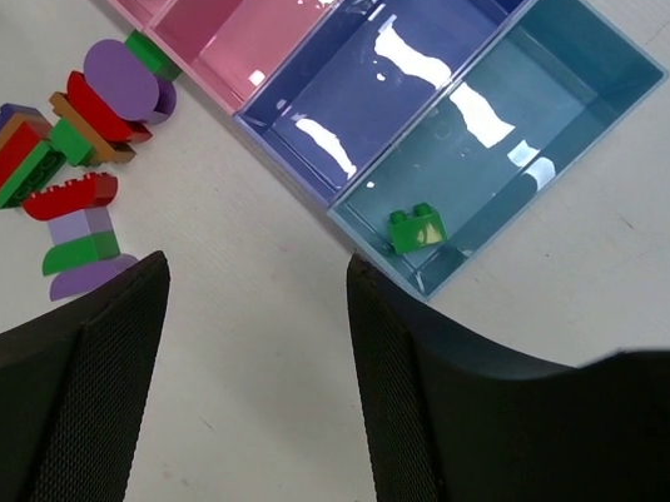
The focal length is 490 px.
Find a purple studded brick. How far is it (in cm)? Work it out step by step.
Location: (117, 75)
Edges: (91, 48), (152, 113)
Size in the image = sqrt((152 - 91)^2 + (113 - 48)^2) = 89 px
True size: about 6.4 cm
Depth = focal length * true size / size in the image = 490 * 6.4 / 89 = 35.2 cm
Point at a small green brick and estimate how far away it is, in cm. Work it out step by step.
Location: (85, 251)
Edges: (42, 262), (117, 242)
Size in the image = sqrt((117 - 42)^2 + (262 - 242)^2) = 78 px
True size: about 5.5 cm
Depth = focal length * true size / size in the image = 490 * 5.5 / 78 = 34.6 cm
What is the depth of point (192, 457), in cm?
38.1
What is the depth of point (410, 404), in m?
0.08
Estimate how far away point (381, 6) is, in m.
0.33
